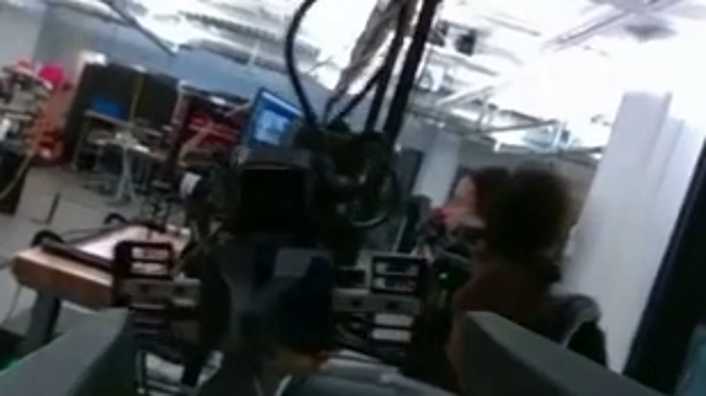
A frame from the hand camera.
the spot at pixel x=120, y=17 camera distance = 5.31 m
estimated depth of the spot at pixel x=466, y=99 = 5.34 m
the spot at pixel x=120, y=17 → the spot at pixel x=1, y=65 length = 0.97 m
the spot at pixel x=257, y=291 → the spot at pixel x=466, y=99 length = 5.04 m
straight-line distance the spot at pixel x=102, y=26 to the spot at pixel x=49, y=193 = 1.31 m
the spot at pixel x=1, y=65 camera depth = 5.24 m
